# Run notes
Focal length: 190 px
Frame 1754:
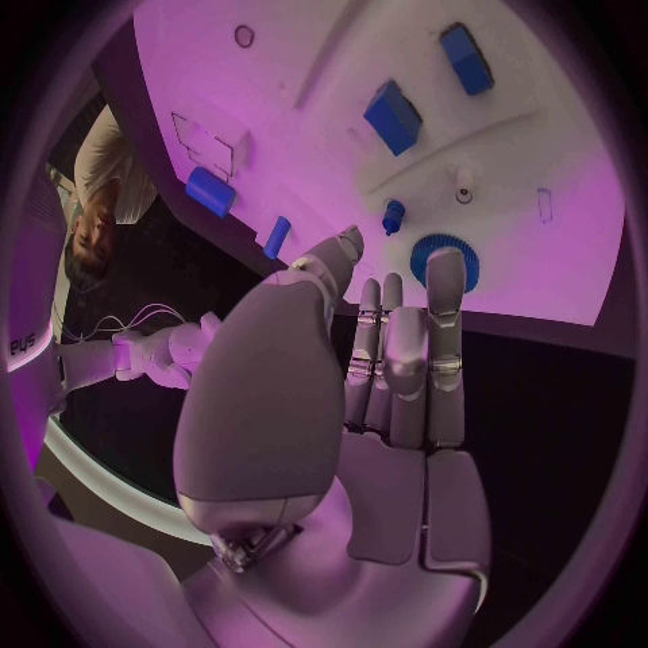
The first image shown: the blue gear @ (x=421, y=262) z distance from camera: 134 mm
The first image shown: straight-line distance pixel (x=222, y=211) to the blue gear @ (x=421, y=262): 218 mm
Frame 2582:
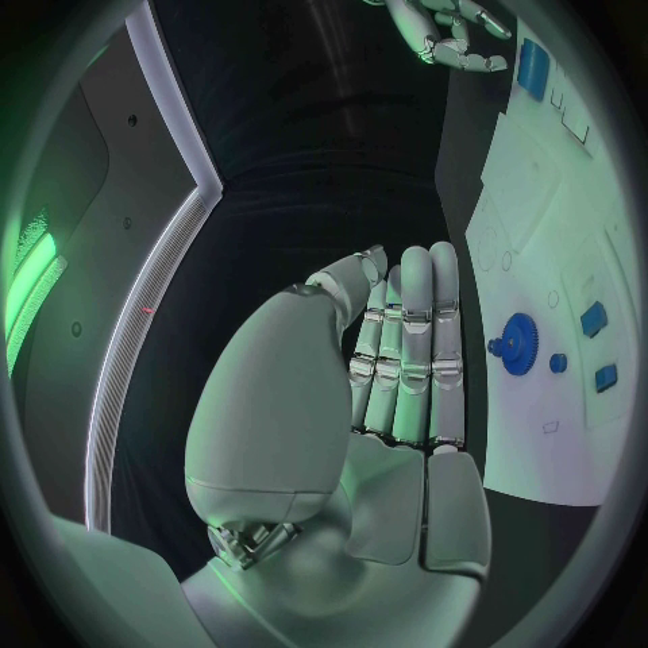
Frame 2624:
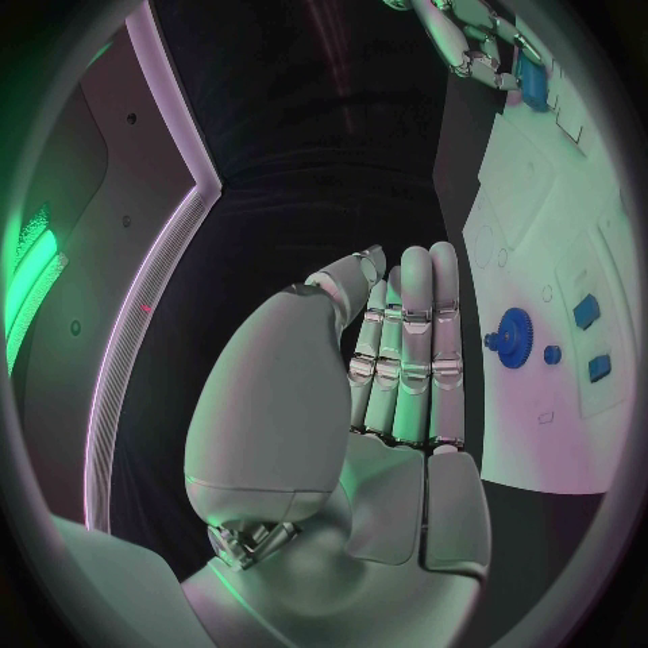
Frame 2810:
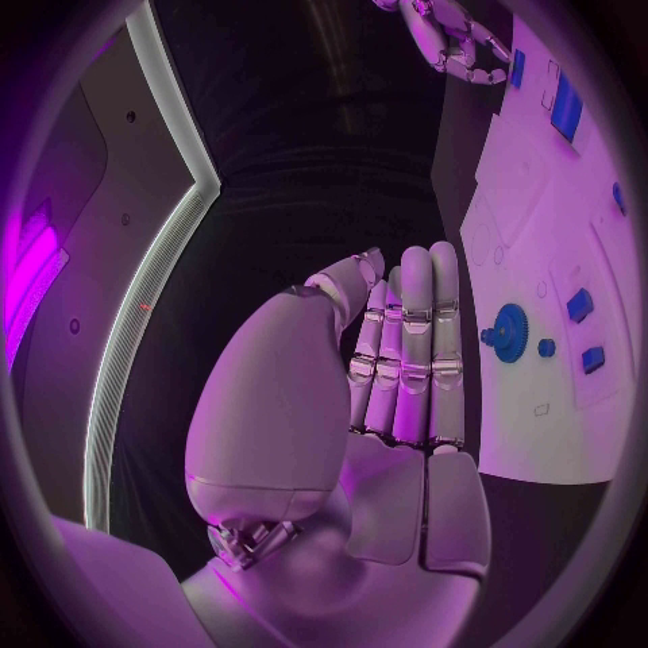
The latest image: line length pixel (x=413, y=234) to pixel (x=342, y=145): 676 mm
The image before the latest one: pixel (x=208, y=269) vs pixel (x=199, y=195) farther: Pixel (x=199, y=195)
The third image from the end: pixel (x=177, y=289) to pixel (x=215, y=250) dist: 362 mm
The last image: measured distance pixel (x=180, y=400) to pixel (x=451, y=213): 1268 mm
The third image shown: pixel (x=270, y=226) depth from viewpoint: 1007 mm
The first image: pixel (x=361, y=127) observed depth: 71 mm
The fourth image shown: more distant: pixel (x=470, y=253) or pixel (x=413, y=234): Pixel (x=413, y=234)
